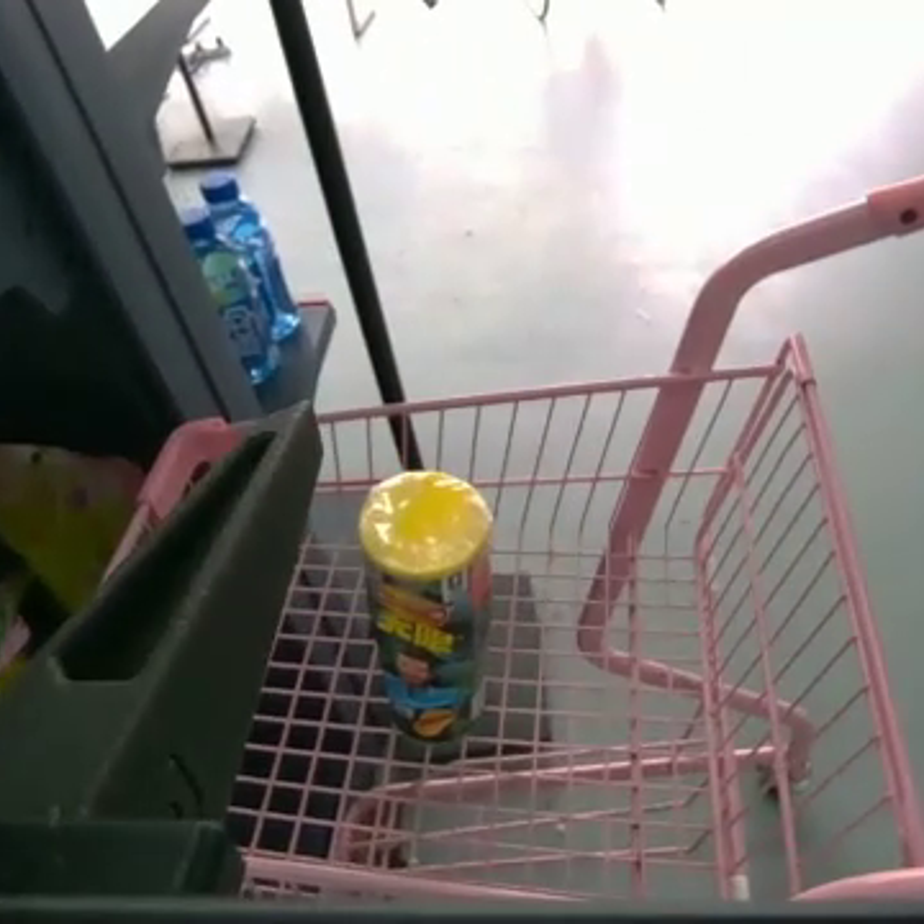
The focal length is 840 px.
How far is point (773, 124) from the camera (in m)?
2.412
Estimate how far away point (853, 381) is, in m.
1.693
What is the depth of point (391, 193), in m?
2.266
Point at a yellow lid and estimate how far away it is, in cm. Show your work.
Position in the image: (422, 522)
Opposite edges: (360, 526), (491, 526)
Size in pixels = 491 - 360 = 131 px
Physical size ≈ 6.8 cm
Depth = focal length × physical size / size in pixels = 840 × 6.8 / 131 = 43.6 cm
